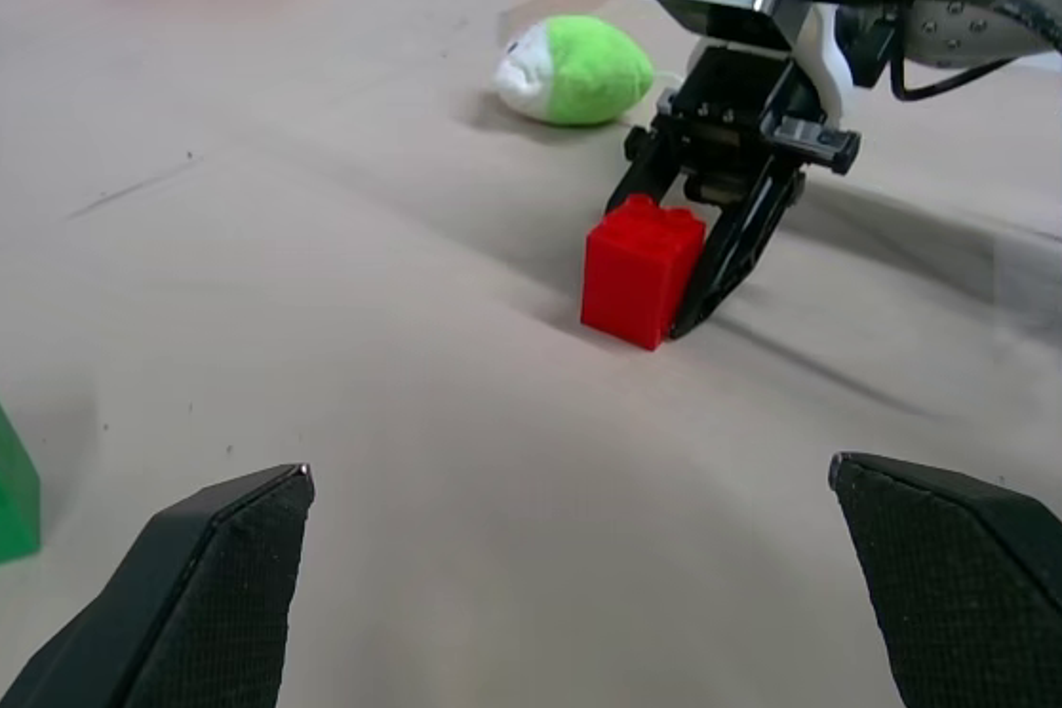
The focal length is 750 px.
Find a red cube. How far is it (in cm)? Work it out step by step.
Location: (642, 254)
Edges: (609, 334), (659, 206)
Size in pixels = sqrt((659 - 609)^2 + (334 - 206)^2) = 137 px
Physical size ≈ 4.7 cm
Distance from the camera = focal length * physical size / size in pixels = 750 * 4.7 / 137 = 25.7 cm
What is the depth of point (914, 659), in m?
0.083
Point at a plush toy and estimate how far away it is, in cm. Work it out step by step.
Location: (573, 69)
Edges: (513, 42), (635, 104)
Size in pixels = sqrt((635 - 513)^2 + (104 - 42)^2) = 137 px
Physical size ≈ 7.1 cm
Distance from the camera = focal length * physical size / size in pixels = 750 * 7.1 / 137 = 38.9 cm
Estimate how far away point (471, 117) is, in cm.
41.2
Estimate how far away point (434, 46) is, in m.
0.494
